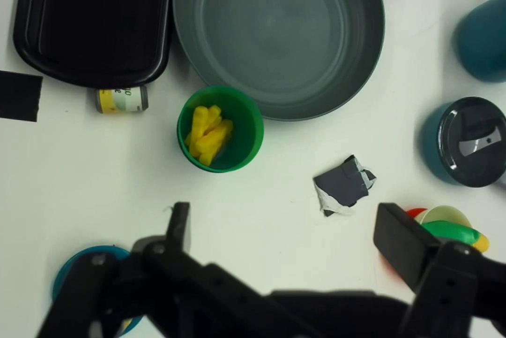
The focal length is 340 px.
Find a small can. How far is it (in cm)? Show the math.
Position in the image: (122, 100)
Endpoints: (96, 102), (147, 98)
Span in pixels = sqrt((147 - 96)^2 + (102 - 98)^2) = 51 px
True span: about 5.2 cm
Depth = focal length * true span / span in pixels = 340 * 5.2 / 51 = 34.7 cm
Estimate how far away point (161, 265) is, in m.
0.106
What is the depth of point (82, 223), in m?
0.369
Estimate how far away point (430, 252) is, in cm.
11.8
